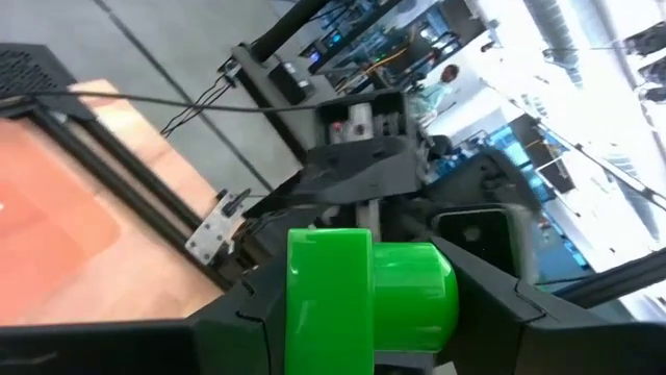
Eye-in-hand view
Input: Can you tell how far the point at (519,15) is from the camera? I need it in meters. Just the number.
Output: 4.16
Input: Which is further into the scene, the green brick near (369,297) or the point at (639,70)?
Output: point at (639,70)
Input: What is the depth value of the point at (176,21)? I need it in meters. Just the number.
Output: 2.66
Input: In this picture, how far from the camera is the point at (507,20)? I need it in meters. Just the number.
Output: 4.33
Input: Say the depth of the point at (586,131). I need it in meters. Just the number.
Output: 4.02
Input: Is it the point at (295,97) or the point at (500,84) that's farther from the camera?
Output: point at (500,84)
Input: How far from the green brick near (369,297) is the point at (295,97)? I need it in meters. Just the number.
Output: 0.87
